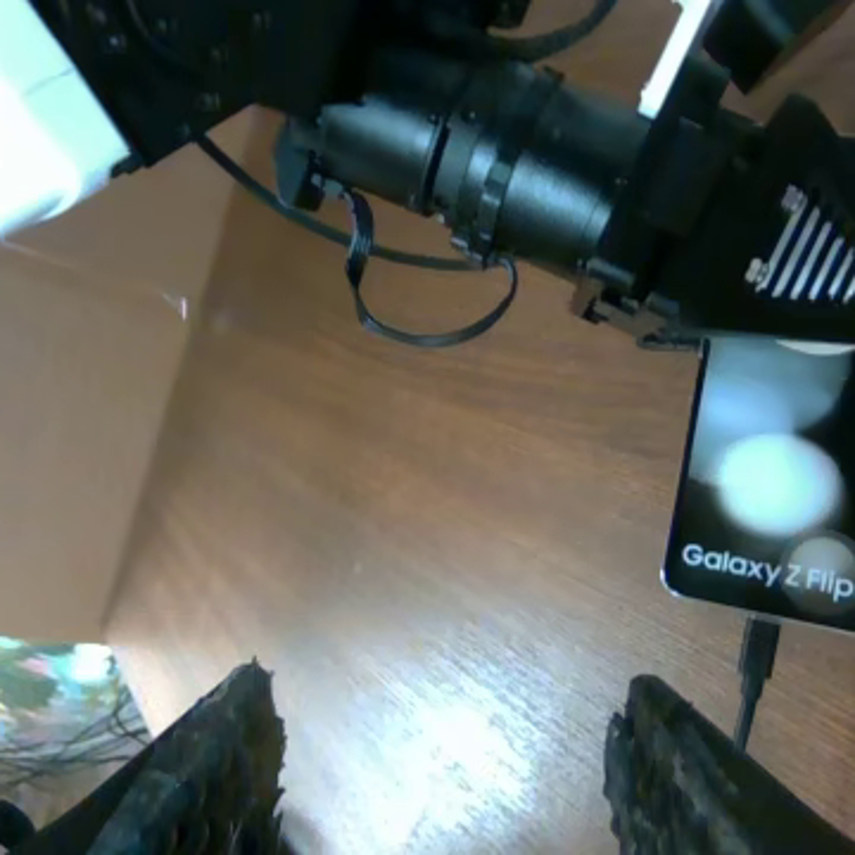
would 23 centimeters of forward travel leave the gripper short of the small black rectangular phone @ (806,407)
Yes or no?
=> No
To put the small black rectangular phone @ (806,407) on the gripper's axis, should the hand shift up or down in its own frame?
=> Down
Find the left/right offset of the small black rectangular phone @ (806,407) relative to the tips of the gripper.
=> Right by 11.9 centimeters
